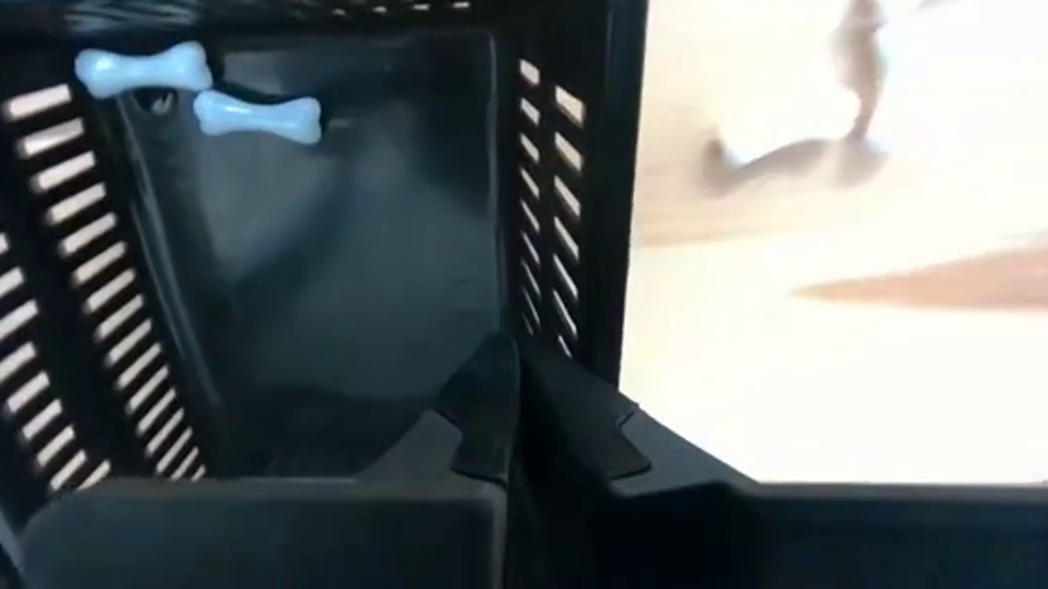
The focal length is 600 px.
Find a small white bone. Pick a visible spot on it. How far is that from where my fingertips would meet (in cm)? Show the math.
Where the fingertips would meet: at (522, 364), depth ≈ 11.0 cm
Small white bone: at (110, 71), depth ≈ 10.9 cm
Ahead = object depth − fingertip depth = 10.9 − 11.0 = -0.1 cm
Right of the fingertips ≈ -7.5 cm
Down from the fingertips ≈ -5.3 cm
Total distance = √(ahead² + right² + down²) = √((-0.1)² + (-7.5)² + (-5.3)²) = 9.2 cm
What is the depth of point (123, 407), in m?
0.124
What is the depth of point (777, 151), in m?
0.129
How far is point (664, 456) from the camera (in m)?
0.063
